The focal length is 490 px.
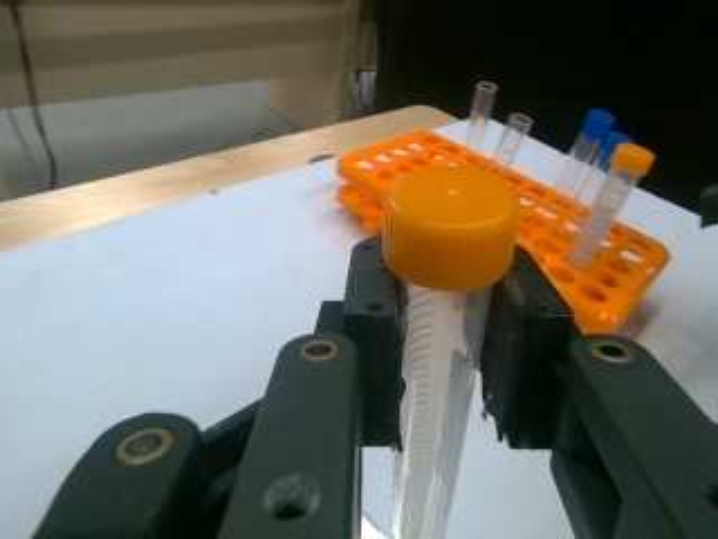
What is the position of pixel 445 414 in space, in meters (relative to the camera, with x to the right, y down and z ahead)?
(0.017, 0.028, 0.095)

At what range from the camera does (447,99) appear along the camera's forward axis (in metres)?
1.494

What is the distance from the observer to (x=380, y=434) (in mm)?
84

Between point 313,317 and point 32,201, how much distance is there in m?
0.285

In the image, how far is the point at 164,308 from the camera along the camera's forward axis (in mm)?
319

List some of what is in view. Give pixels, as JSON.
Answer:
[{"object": "clear tube", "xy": [438, 371]}]

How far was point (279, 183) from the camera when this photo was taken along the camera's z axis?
0.457 m

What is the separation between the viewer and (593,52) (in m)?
1.084

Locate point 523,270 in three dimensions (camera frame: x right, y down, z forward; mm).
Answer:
(31, 0, 89)

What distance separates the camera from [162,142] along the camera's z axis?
1.916m

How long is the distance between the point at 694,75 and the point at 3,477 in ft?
3.900

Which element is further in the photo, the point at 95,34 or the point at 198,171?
the point at 95,34

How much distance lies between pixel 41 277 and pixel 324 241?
19.3 centimetres

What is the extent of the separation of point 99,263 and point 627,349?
13.83 inches

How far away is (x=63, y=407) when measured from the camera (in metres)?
0.256

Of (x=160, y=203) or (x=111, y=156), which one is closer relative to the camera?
(x=160, y=203)

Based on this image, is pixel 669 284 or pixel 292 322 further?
pixel 669 284

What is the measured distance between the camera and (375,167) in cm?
39.8
